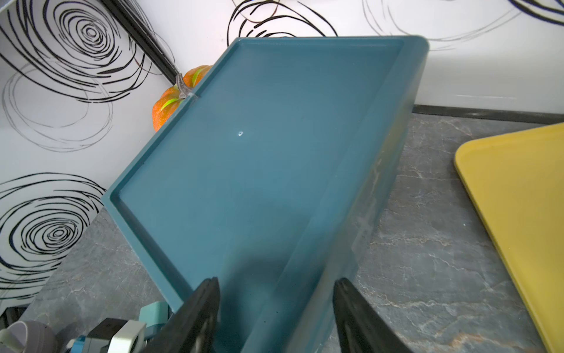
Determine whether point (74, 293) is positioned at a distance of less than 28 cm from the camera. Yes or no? No.
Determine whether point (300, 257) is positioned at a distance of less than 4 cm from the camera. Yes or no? No.
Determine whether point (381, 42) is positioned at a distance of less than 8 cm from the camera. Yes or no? No.
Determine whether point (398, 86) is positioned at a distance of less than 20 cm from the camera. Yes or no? Yes.
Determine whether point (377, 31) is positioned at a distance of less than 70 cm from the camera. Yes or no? Yes.
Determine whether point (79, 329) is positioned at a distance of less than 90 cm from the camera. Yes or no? Yes.
